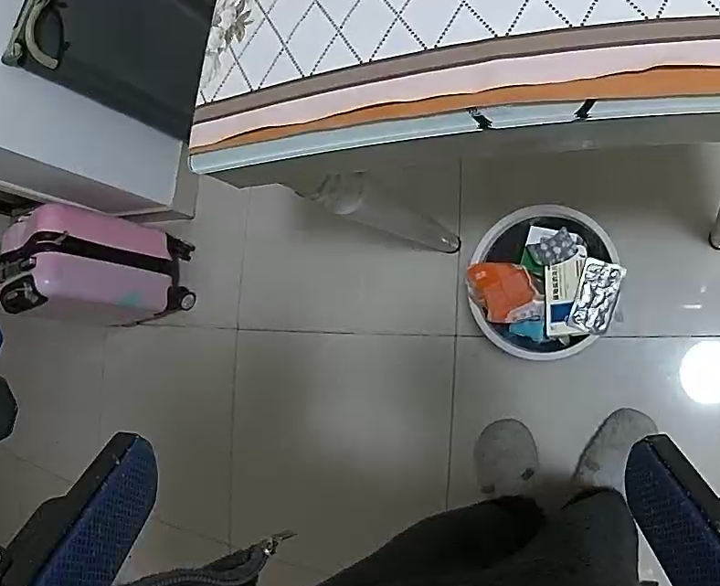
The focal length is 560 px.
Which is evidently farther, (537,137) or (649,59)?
(537,137)

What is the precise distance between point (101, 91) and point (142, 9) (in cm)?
22.3

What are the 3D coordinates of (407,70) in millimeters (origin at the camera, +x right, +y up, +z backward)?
(41, 202, -482)

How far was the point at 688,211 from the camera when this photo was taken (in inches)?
38.40

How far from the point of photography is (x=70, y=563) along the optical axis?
0.232 feet

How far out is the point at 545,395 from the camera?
106.9cm

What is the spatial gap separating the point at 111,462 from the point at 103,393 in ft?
5.92

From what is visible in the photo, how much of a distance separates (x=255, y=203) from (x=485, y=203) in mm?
628

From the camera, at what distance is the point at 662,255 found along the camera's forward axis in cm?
99.3

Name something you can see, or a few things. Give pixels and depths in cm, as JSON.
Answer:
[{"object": "orange wrapper", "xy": [500, 290], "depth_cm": 82.9}, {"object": "small box", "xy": [564, 290], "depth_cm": 82.2}, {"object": "round white bin", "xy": [497, 338], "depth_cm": 86.3}]

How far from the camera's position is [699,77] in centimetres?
35.8

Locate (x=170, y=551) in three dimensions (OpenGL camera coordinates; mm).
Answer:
(-566, -764, -1474)

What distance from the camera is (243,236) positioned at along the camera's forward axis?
58.16 inches

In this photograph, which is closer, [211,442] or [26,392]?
[211,442]

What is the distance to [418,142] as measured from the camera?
498 millimetres

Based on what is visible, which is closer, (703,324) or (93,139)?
(703,324)

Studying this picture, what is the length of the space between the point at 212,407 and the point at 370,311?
20.85 inches

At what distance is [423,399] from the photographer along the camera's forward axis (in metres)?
1.19
